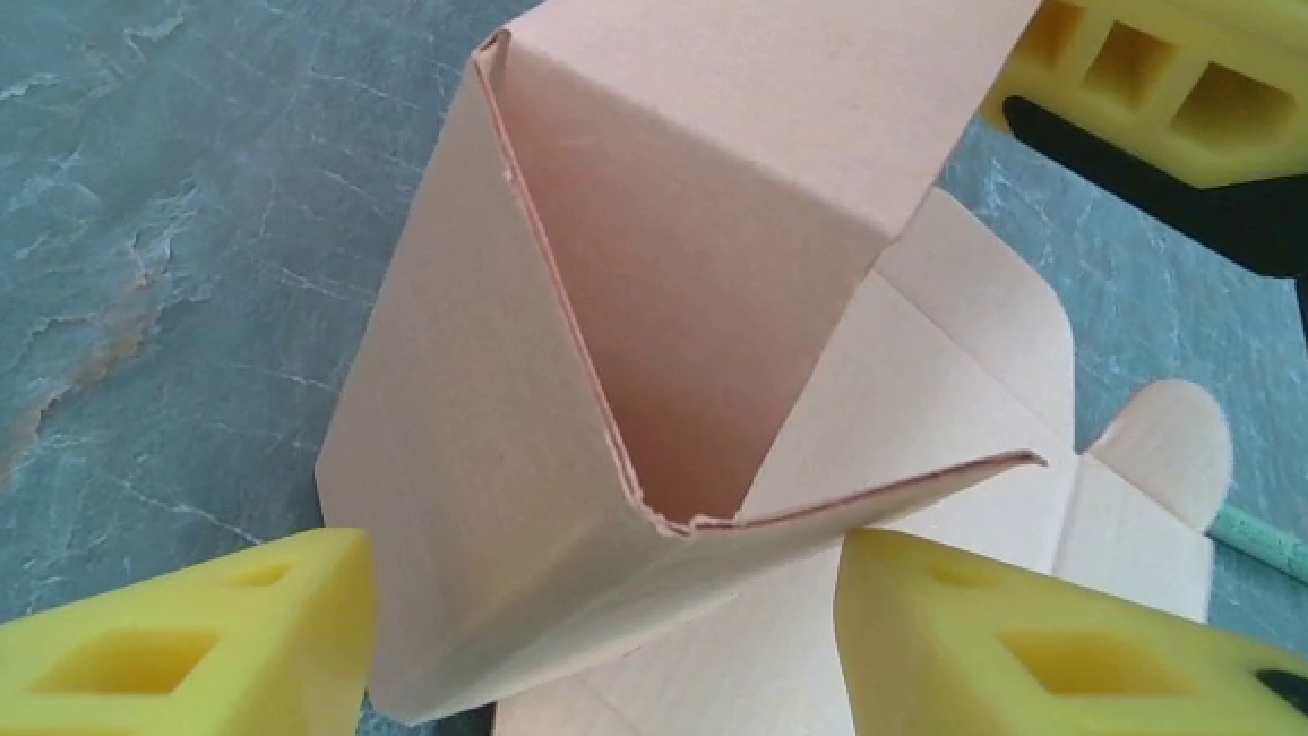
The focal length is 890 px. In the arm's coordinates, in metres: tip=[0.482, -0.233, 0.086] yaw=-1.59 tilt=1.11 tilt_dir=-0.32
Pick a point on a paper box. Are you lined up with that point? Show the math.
Paper box: at (682, 159)
Going straight down, the gripper lands at: (604, 569)
Error right in the image ~ -0.012 m, ignoring height (the point only appears right of the landing spot because of the viewpoint)
Error up in the image ~ 0.027 m
Image right, in the arm's axes = (cos(yaw), sin(yaw)) = (cos(-1.59), sin(-1.59)) = (-0.019, -1.000)
Image up, in the arm's axes = (-sin(yaw), cos(yaw)) = (1.000, -0.019)
Move = error right * image right + error up * image up = -0.012 * (-0.019, -1.000) + 0.027 * (1.000, -0.019) = (0.027, 0.011) m
Target = tip + move = (0.482, -0.233) + (0.027, 0.011) = (0.509, -0.222) m
Distance to move = sqrt(0.027**2 + 0.011**2) = 0.029 m
Lined up (within 0.02 m)? 0.029 >= 0.02, so no
